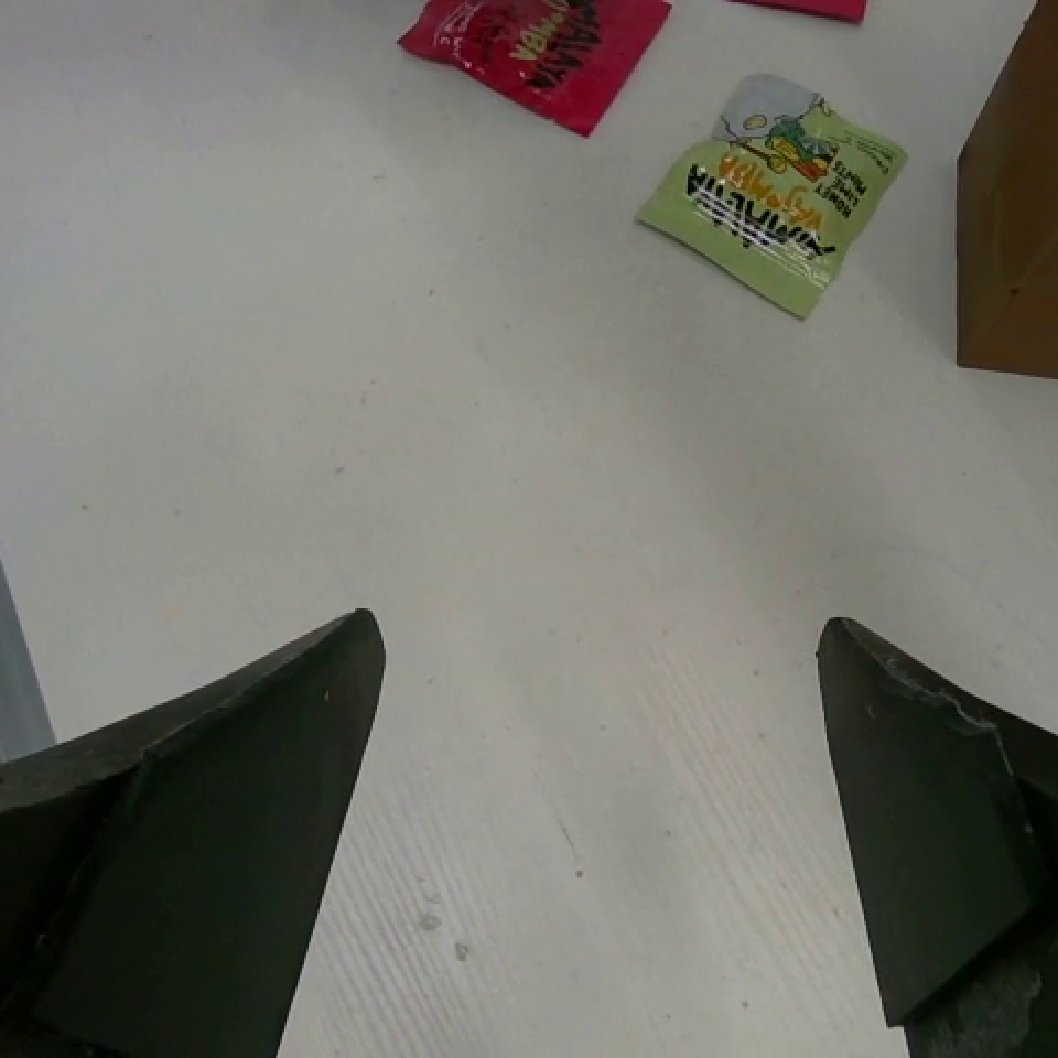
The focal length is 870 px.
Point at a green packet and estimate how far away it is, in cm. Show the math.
Location: (774, 197)
Endpoints: (703, 141), (855, 235)
Span in pixels = sqrt((855 - 703)^2 + (235 - 141)^2) = 179 px
Physical span: about 8.2 cm
Distance from the camera = focal length * physical span / span in pixels = 870 * 8.2 / 179 = 39.9 cm
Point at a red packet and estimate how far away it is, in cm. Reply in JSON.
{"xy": [558, 56], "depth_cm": 41.0}
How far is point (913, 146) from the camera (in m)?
0.408
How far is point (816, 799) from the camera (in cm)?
32.1
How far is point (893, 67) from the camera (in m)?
0.422
